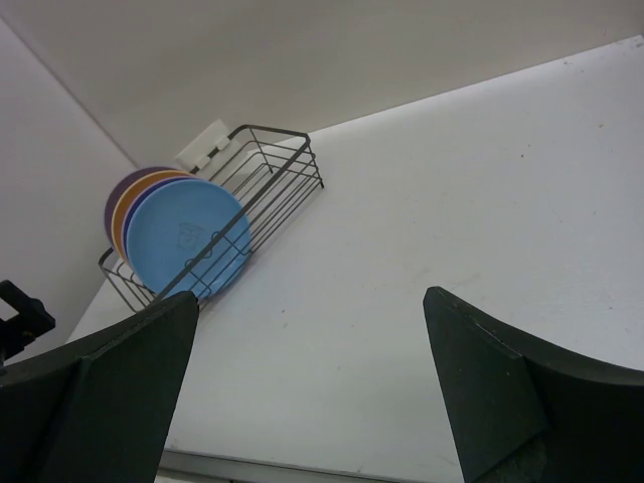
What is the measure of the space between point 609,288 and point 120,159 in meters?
1.147

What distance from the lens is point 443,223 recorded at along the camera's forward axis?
573 mm

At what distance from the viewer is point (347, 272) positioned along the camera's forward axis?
595mm

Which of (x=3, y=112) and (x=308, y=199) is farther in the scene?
(x=3, y=112)

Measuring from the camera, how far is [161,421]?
115 millimetres

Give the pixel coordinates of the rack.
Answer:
[273,166]

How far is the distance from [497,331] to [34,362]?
0.342 feet

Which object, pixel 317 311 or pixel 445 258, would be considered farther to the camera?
pixel 317 311

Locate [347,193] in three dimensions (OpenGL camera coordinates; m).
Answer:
(0.042, 0.091, -0.713)

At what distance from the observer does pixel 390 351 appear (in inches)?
18.99

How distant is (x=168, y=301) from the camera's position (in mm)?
127

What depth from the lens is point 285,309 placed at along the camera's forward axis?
0.603 metres

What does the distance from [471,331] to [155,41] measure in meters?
0.949

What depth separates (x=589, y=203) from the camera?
491mm

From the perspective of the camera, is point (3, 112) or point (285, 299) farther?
point (3, 112)

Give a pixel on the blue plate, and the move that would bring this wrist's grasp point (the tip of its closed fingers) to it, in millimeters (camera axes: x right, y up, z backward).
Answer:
(182,243), offset (-221, 22, -487)

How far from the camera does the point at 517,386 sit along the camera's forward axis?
0.253ft

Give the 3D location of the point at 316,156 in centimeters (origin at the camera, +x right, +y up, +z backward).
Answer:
(-1.6, 18.6, -84.1)

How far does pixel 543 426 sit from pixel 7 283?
67.1 centimetres
